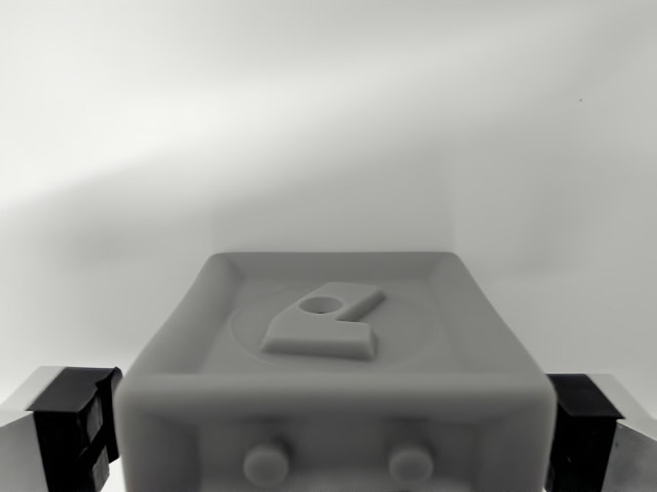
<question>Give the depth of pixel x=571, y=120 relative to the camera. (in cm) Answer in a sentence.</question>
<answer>It's 10.5 centimetres away.</answer>
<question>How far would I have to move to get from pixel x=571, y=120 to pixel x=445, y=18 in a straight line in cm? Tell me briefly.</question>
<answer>approx 3.2 centimetres</answer>
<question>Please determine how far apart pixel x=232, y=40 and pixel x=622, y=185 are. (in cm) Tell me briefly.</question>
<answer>Roughly 8.4 centimetres.</answer>
